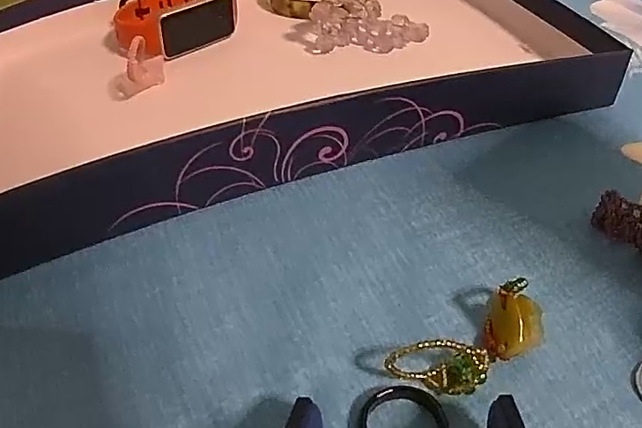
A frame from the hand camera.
<question>At a constant speed, which of the yellow pendant or the orange watch would the camera reach sooner if heading straight for it?</question>
<answer>the yellow pendant</answer>
<question>Looking through the camera, which side of the orange watch does the yellow pendant sit on, left or right?</question>
<answer>right</answer>
<question>Which half of the photo should I crop off to remove the yellow pendant, left or right?</question>
<answer>right</answer>
<question>If the gripper traveled in a straight line from the camera to each object, which trip would be shorter, the yellow pendant or the orange watch?</question>
<answer>the yellow pendant</answer>
<question>If a printed copy of the photo were rotated by 180 degrees once, where would the orange watch be, right or left?</question>
<answer>right</answer>
